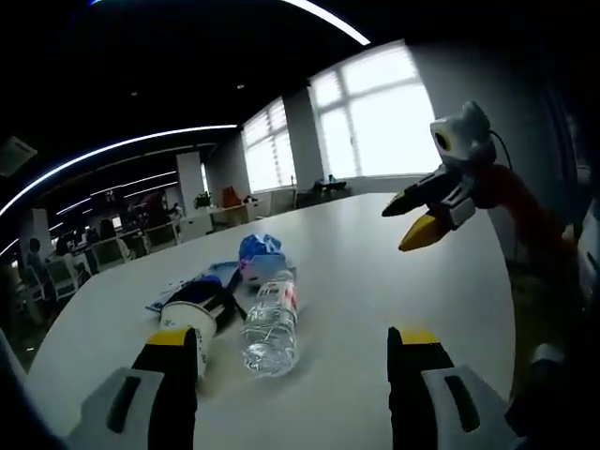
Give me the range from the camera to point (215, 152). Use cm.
560.2 cm
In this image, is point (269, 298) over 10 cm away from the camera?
Yes
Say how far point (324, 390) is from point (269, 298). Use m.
0.120 m
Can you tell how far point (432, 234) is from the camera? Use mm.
178 mm
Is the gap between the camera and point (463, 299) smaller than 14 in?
Yes
